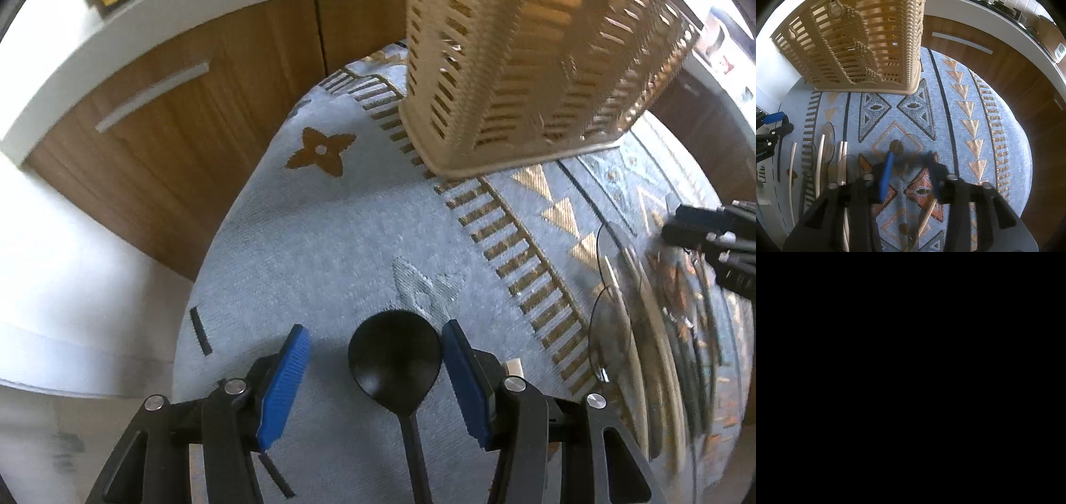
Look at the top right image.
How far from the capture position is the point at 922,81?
0.158 meters

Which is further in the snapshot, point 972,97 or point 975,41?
point 975,41

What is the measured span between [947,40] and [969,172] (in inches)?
10.01

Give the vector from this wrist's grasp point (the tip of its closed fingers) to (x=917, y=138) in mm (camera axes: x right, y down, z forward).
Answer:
(6, -23, 6)

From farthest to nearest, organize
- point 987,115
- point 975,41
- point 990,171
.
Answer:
point 975,41 → point 987,115 → point 990,171

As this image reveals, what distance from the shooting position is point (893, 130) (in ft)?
0.451

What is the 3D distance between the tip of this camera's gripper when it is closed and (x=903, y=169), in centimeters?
1.5

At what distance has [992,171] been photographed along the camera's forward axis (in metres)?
0.121

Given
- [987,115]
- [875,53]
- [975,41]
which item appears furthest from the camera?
[975,41]

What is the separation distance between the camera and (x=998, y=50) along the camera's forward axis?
0.569ft

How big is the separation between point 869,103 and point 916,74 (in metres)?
0.070

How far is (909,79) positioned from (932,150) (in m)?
0.084

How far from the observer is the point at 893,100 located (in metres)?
0.149

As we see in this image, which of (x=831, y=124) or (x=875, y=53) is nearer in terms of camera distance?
(x=875, y=53)

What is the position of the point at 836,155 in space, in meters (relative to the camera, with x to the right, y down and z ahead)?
(-0.094, 0.037, 0.127)

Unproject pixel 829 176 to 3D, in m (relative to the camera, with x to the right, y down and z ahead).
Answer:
(-0.105, 0.065, 0.118)

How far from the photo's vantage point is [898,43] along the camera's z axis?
78 mm

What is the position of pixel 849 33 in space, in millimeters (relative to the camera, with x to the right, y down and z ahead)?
(-49, -74, 64)

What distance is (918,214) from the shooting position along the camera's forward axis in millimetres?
108

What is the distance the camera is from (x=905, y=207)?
0.363 feet

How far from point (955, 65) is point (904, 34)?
132 millimetres

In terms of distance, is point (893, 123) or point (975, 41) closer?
point (893, 123)

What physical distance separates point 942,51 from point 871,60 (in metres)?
0.209

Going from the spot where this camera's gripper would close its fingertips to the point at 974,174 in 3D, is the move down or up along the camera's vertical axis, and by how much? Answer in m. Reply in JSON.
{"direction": "down", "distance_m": 0.023}

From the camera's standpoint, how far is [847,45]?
7.7 cm

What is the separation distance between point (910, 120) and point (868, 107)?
0.056 meters

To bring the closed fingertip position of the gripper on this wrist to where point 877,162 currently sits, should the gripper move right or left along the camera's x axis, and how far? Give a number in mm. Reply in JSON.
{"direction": "left", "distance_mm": 38}
